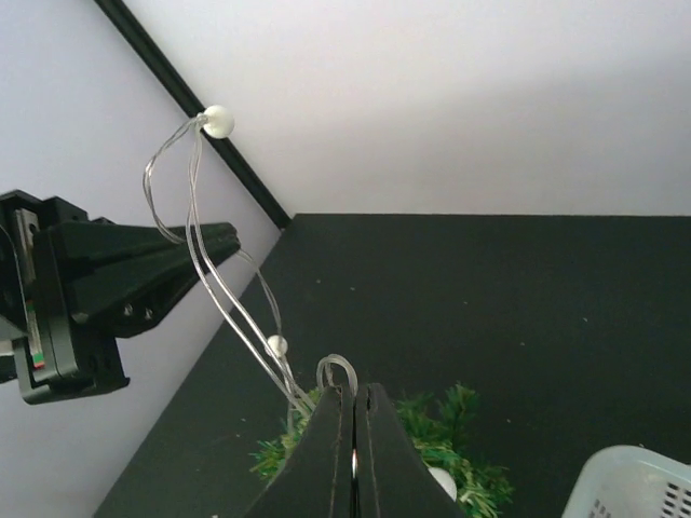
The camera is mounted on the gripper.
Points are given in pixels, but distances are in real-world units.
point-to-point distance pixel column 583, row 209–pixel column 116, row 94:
31.4 inches
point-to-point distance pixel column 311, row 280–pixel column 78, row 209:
24.1 inches
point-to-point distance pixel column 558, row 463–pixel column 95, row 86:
34.3 inches
